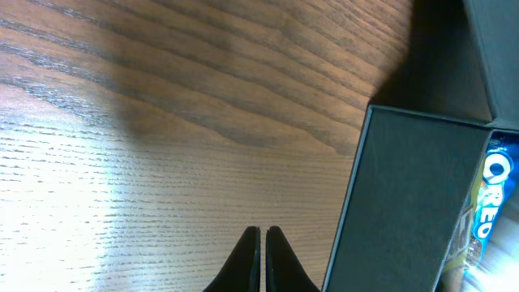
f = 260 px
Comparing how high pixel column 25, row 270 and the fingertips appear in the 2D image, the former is lower.
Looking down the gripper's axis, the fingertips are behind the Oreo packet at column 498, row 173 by 5.8 inches.
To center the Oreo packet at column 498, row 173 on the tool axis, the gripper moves 9.2 inches right and 2.6 inches down.
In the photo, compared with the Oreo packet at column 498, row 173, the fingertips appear lower.
